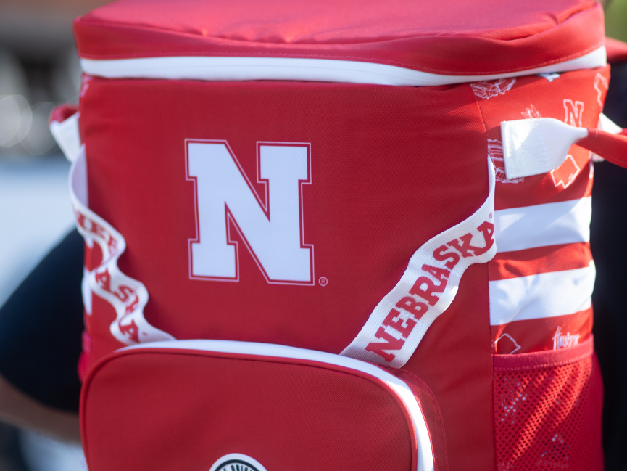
The picture puts the carry handle at column 557, row 144 at a depth of 892 mm.
The estimated depth of the red backpack cooler from the camera is 910 mm.
